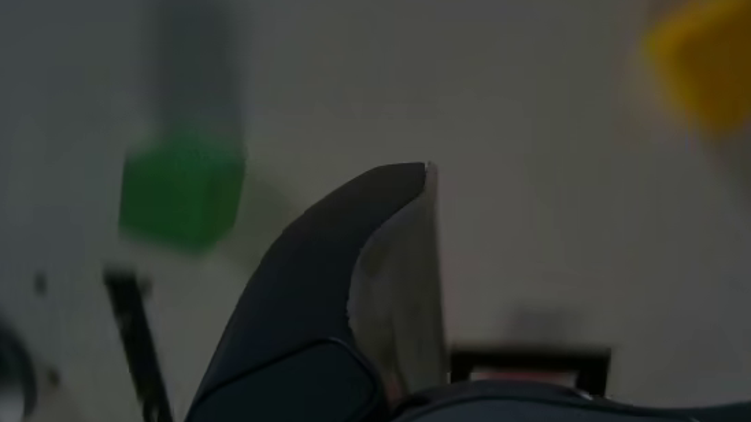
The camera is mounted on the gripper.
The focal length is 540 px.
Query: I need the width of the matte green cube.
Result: 2.1 inches.
